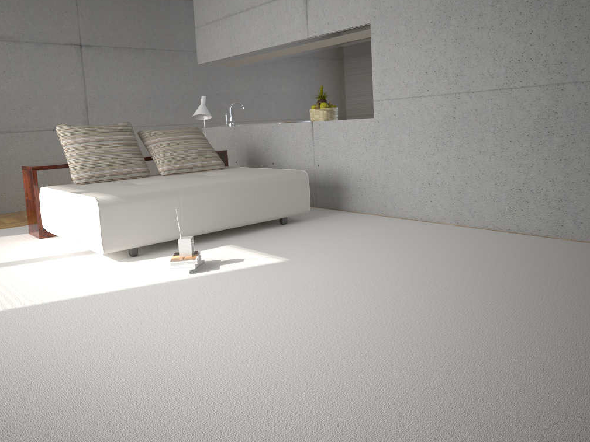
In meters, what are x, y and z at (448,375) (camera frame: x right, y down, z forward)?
(0.59, 0.59, 2.04)

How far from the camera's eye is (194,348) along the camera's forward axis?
2411mm

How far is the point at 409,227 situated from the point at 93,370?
125 inches

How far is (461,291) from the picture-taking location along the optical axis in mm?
2971

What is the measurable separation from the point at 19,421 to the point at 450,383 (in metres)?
1.56

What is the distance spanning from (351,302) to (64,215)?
9.34ft

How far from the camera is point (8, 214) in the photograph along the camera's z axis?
692 cm

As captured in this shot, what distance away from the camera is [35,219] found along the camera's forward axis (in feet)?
16.9

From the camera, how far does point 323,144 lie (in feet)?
19.2

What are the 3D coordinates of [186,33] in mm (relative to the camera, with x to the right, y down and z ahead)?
(-1812, -3137, 8435)

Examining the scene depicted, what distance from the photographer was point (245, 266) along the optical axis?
12.2 feet

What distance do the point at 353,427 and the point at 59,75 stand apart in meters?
7.12

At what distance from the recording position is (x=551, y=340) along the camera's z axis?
2.28 m

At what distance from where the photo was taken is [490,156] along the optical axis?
4335mm

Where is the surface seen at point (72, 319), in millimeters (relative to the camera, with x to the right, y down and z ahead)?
(-1215, 533, 2873)

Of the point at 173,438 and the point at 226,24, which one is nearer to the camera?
the point at 173,438

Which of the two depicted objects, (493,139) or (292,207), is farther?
(292,207)

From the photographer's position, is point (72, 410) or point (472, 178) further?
point (472, 178)

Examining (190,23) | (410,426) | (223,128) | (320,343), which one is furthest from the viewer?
(190,23)

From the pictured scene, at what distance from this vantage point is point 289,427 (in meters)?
1.76

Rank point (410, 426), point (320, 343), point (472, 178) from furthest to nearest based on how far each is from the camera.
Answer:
point (472, 178) → point (320, 343) → point (410, 426)

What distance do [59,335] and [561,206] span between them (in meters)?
3.55

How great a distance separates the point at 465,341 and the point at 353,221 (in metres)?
2.88
